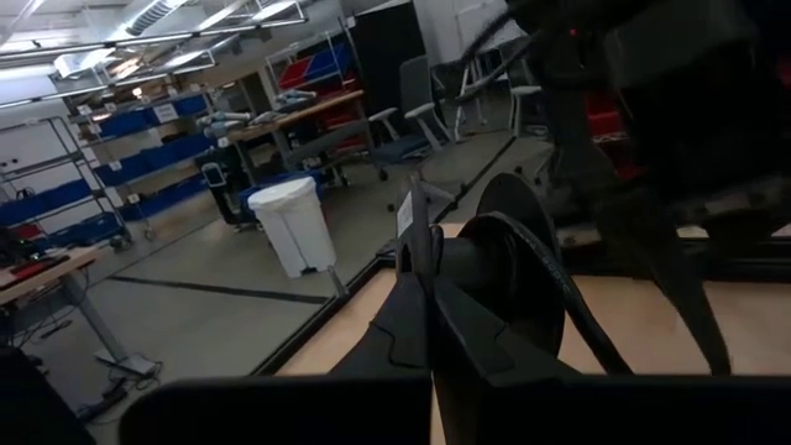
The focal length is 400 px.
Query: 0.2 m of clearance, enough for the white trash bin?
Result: No
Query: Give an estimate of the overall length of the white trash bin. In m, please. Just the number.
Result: 0.60
